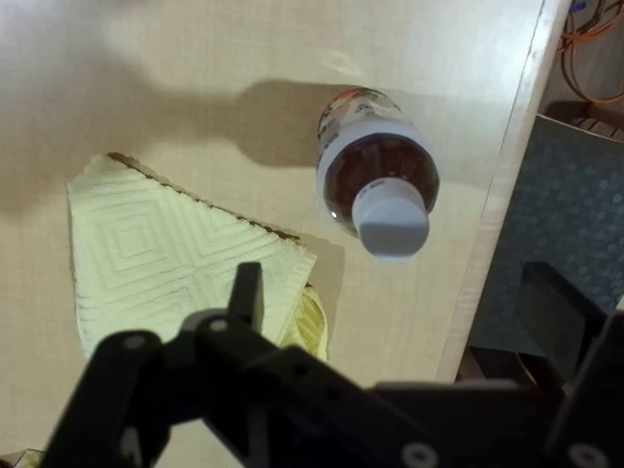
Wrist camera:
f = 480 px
Find the real distance, not the image one, between the spot at pixel [177, 418] and the yellow cloth @ [177, 253]. 0.298 meters
Which has the lower depth value, the spot at pixel [350, 311] or the yellow cloth @ [177, 253]? the yellow cloth @ [177, 253]
Given 0.06 meters, is the spot at pixel [177, 418] nearer the camera than that? no
What's the distance from my viewpoint to the spot at pixel [309, 165]? 0.406 meters
Could you figure out which of the spot at pixel [594, 387] and the spot at pixel [64, 350] is farther away? the spot at pixel [64, 350]
